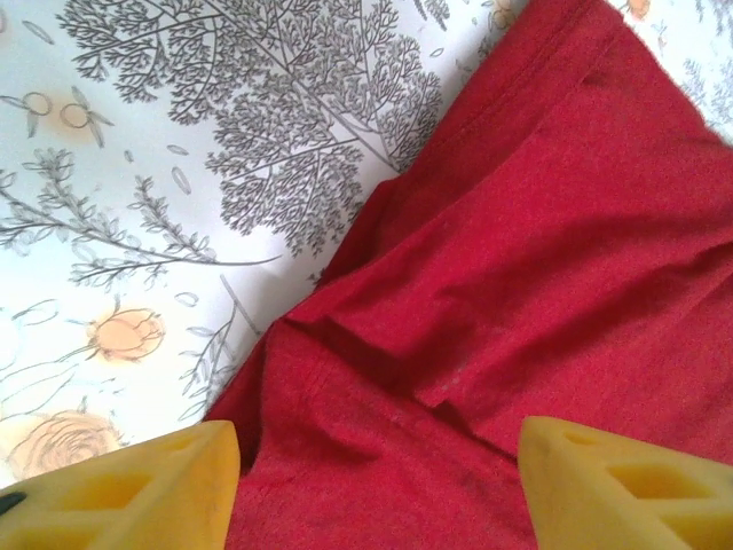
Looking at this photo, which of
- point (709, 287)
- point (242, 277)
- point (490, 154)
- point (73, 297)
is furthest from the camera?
point (709, 287)

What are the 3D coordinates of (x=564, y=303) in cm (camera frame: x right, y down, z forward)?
(9.6, 1.3, 21.9)

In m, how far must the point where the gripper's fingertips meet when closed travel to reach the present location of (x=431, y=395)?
0.10

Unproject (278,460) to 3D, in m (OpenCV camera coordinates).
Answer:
(-0.033, 0.067, 0.161)

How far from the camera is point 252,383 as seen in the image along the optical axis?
0.16 m

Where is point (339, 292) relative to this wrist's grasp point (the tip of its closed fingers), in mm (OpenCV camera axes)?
(-13, -28, 74)

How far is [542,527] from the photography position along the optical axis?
8.4cm

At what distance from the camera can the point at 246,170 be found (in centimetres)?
15.4

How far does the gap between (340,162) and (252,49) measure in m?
0.05

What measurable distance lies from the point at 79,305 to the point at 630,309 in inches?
9.96

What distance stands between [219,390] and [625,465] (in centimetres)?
12.7

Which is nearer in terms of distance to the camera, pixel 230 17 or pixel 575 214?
pixel 230 17

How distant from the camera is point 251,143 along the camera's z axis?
0.15 m

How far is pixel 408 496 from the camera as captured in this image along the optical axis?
0.19 metres

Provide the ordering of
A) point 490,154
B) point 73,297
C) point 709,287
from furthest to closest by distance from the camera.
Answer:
point 709,287 > point 490,154 > point 73,297

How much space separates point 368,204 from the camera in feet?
0.58

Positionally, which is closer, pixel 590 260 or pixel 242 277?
pixel 242 277

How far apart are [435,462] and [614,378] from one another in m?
0.12

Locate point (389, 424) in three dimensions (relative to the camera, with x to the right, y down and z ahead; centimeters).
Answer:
(0.8, 6.1, 18.3)

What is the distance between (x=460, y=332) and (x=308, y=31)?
0.438ft

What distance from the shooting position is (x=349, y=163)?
0.17 metres

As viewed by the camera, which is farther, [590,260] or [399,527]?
[590,260]

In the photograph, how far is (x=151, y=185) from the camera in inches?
5.53

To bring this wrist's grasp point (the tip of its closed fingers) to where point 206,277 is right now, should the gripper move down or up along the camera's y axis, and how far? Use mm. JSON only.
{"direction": "up", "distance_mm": 34}

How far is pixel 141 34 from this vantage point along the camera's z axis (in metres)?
0.14

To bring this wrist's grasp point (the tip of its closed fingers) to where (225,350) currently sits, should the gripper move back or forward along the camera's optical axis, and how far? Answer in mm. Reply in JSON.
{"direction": "forward", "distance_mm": 62}

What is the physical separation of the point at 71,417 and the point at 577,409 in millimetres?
228
